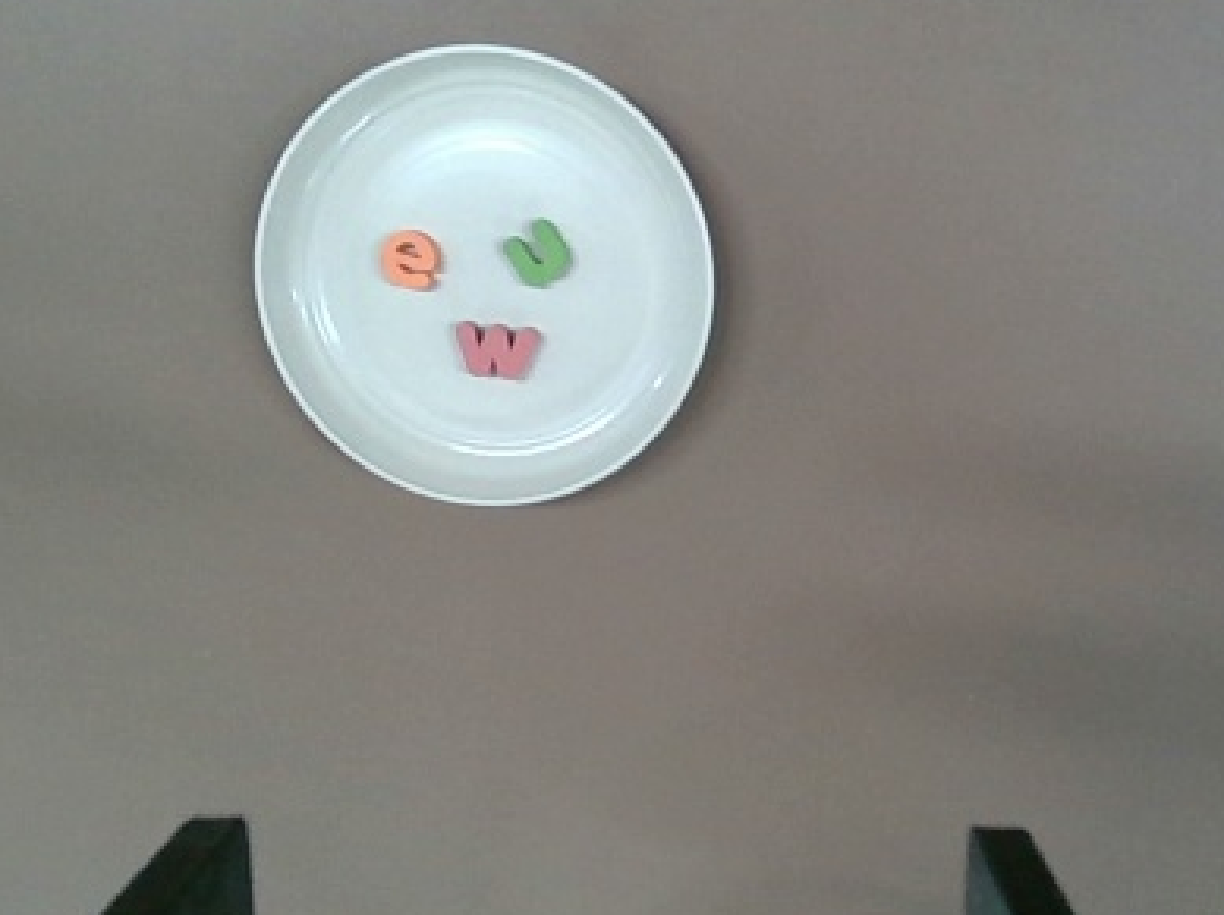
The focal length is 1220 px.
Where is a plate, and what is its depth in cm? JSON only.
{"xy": [486, 249], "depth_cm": 53.7}
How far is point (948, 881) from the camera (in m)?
0.60
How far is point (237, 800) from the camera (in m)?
0.61
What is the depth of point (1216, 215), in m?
0.53
